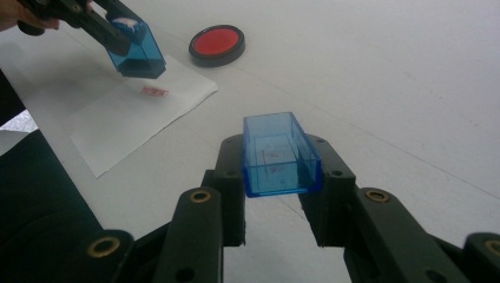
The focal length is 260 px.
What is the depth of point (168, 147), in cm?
23.9
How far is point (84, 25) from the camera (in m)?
0.216
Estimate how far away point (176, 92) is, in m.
0.284
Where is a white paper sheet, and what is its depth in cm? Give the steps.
Pixel: (111, 126)
Opposite edges: (78, 150), (195, 72)
Apparent size = √((195 − 78)² + (150 − 72)²) = 141 px
Real size ≈ 14.7 cm
Depth = focal length × real size / apparent size = 260 × 14.7 / 141 = 27.1 cm
